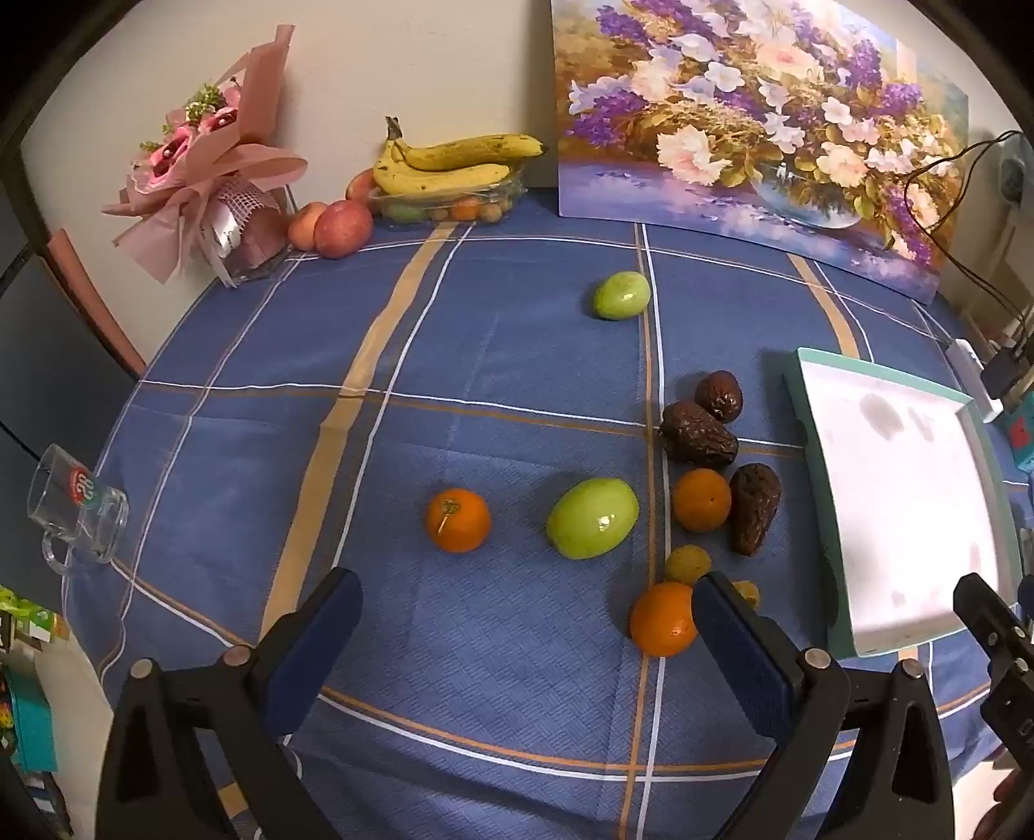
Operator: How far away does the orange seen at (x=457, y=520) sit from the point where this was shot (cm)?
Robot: approximately 20.6 centimeters
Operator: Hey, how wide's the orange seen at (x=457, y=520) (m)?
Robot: approximately 0.036 meters
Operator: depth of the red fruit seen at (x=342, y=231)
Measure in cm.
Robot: approximately 37.6 centimeters
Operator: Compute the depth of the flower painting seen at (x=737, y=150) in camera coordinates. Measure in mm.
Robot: approximately 296 millimeters
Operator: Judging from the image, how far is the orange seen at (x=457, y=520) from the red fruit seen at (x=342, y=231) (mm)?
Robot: approximately 383 millimeters
